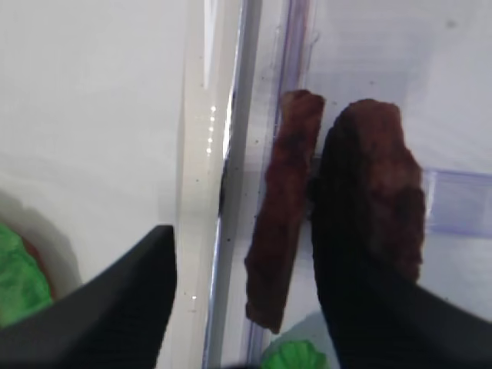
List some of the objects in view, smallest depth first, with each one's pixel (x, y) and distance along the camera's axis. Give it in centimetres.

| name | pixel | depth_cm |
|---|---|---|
| dark brown chunk | [269, 261] | 10.6 |
| dark brown chunk | [369, 181] | 10.8 |
| green leafy object | [24, 290] | 18.1 |
| clear plastic container | [432, 60] | 18.8 |

